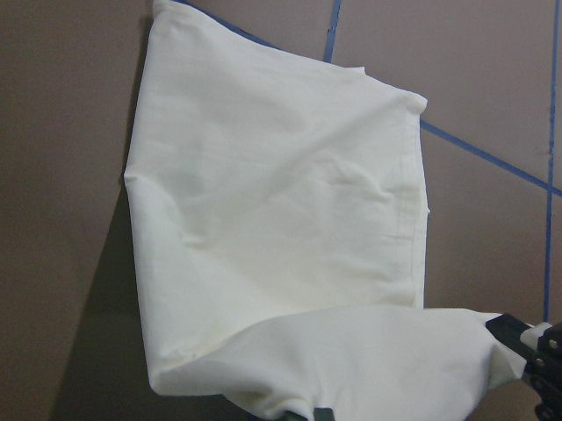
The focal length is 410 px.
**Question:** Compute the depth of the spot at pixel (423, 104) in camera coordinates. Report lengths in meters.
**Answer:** 0.501 meters

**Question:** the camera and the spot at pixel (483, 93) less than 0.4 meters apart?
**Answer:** Nope

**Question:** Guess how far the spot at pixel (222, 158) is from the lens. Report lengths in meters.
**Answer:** 0.366 meters

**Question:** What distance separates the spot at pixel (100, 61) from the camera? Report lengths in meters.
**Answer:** 0.348 meters

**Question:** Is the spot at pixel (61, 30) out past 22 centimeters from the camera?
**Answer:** Yep

